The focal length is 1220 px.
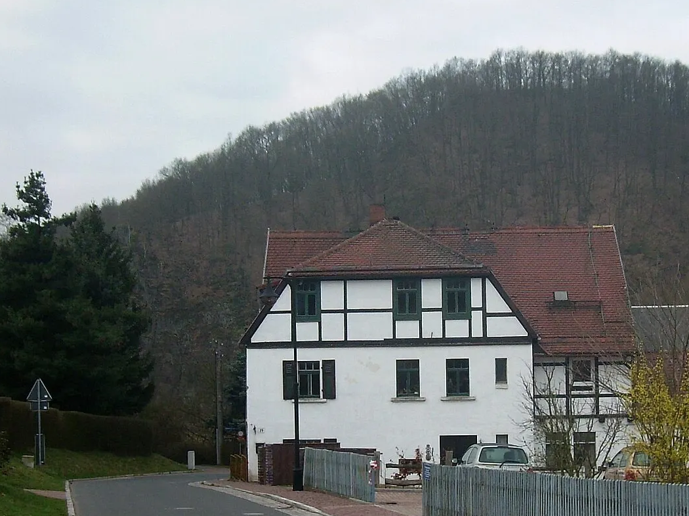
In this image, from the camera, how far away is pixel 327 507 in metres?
29.7

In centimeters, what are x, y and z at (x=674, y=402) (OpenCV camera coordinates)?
(626, 275, 2265)

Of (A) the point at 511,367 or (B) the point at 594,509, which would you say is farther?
(A) the point at 511,367

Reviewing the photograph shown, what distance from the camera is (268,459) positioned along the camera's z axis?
4692 centimetres

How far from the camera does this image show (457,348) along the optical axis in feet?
159

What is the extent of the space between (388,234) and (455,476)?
26548 mm

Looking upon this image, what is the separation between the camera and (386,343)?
48.7 m

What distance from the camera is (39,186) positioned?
6165 centimetres

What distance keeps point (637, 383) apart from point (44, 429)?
34.8 meters

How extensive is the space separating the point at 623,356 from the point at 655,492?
16.0 metres

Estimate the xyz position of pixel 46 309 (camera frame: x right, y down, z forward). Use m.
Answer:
(-14.27, 2.51, 60.47)

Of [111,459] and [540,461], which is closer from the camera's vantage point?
[540,461]

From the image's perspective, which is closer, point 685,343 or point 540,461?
point 685,343

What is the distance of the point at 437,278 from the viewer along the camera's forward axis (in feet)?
160

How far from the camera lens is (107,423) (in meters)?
59.7

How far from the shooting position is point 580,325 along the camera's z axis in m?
50.8

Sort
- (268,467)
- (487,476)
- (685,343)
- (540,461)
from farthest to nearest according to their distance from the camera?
(268,467) > (540,461) > (685,343) > (487,476)

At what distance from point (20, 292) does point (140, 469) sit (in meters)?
10.5

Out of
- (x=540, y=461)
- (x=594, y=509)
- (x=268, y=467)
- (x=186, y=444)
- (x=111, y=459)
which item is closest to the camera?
(x=594, y=509)

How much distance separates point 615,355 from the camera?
105ft

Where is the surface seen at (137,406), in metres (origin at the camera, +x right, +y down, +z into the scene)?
(-11.10, 8.01, 67.05)

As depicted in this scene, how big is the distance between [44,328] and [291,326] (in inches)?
703

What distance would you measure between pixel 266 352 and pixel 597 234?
16828 mm
